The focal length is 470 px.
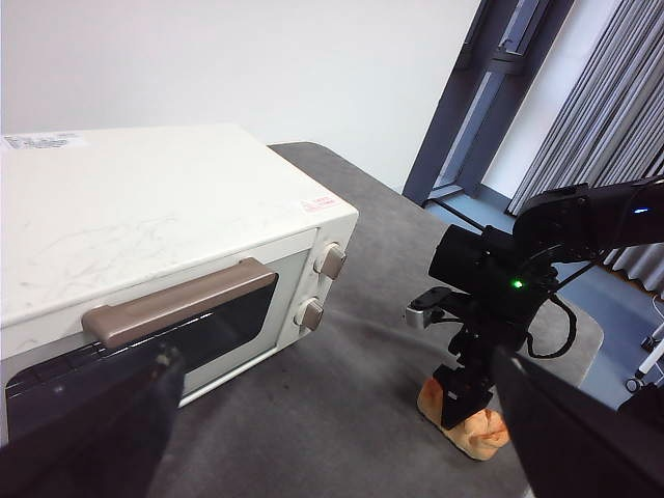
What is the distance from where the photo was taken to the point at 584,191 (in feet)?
1.269

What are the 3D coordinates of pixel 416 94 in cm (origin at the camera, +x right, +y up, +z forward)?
(24.5, 49.6, 151.2)

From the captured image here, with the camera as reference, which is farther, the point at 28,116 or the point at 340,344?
the point at 28,116

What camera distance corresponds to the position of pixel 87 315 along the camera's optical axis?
0.917 feet

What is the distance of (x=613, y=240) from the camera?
37.2cm

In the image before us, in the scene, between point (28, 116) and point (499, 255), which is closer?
point (499, 255)

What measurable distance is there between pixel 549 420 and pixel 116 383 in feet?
0.290

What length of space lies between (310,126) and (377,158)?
16.38 inches

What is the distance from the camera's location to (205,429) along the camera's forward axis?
0.453m

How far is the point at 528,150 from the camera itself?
3.449m

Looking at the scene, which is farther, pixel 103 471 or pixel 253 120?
pixel 253 120

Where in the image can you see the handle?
(177, 301)

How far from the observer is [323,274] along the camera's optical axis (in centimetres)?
49.9

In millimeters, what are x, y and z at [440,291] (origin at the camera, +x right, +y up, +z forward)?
(107, -44, 501)

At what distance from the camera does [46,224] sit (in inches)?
12.21

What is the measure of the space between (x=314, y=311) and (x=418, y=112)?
48.74 inches

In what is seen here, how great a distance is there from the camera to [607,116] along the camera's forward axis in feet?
10.083

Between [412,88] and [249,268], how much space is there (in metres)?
1.253
